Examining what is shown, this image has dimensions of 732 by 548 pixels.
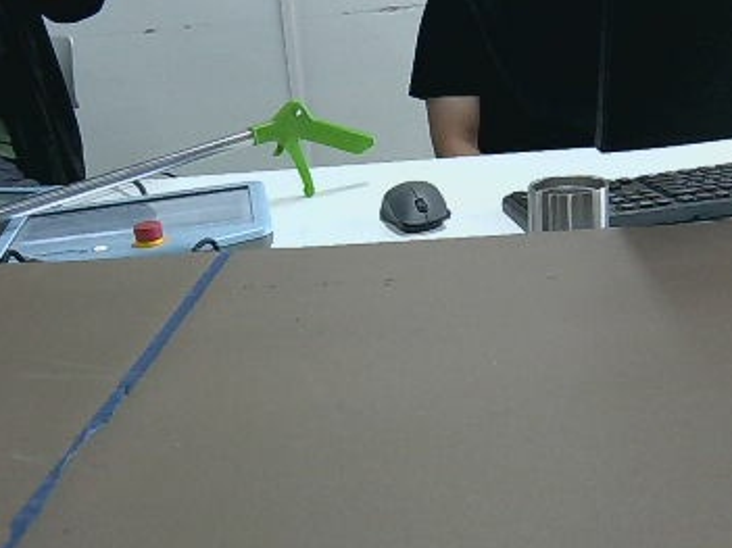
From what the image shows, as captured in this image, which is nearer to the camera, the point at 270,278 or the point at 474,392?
the point at 474,392

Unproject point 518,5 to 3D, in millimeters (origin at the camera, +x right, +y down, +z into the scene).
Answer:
(256, -452, 1640)

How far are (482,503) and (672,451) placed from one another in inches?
3.28

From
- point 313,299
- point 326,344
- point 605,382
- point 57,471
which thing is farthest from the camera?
point 313,299

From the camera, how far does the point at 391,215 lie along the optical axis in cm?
106.4

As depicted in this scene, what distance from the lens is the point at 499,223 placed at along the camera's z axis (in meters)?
1.032

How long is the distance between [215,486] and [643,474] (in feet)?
0.559

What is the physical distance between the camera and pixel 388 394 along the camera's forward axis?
1.499 feet

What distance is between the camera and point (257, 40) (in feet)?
8.274

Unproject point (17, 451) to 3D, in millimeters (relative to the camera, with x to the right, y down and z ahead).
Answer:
(-159, 81, 437)

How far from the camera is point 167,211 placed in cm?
109.7

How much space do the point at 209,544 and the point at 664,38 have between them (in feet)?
1.659

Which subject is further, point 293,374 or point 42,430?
point 293,374

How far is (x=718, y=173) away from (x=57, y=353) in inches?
30.79

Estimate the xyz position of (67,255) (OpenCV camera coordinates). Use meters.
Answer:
(-0.299, -0.019, 0.969)

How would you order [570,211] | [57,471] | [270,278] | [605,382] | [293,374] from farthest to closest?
[570,211] > [270,278] > [293,374] > [605,382] > [57,471]

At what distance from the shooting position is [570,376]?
458 mm

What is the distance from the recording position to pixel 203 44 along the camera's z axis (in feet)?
8.319

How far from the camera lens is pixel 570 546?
331 millimetres

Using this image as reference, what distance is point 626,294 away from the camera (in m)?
0.544

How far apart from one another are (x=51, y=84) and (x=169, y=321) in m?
1.335

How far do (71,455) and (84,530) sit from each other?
6.5cm
